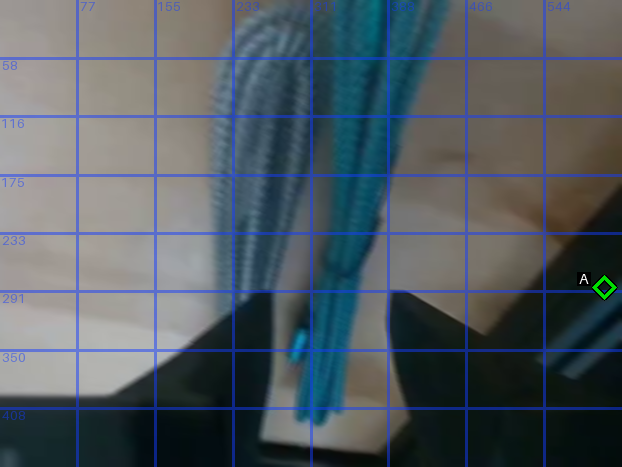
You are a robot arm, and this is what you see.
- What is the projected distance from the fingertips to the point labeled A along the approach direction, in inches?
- 0.6 in.
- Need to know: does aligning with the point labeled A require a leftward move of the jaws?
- No.
